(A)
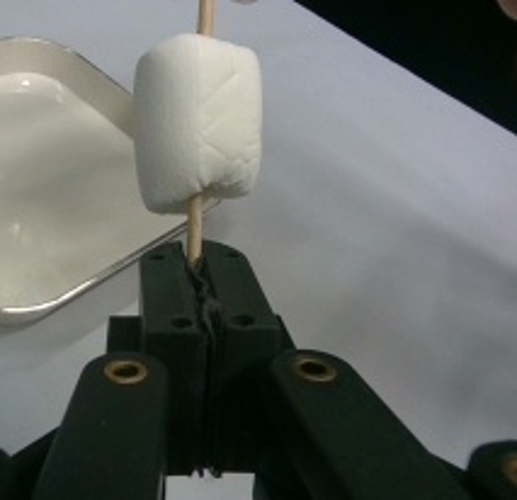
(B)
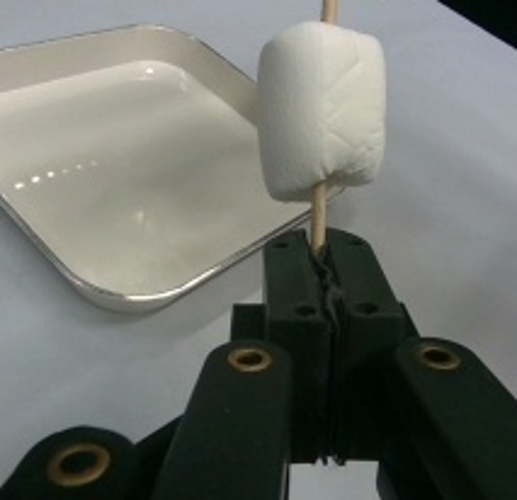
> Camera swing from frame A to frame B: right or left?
left
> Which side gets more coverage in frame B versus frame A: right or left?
left
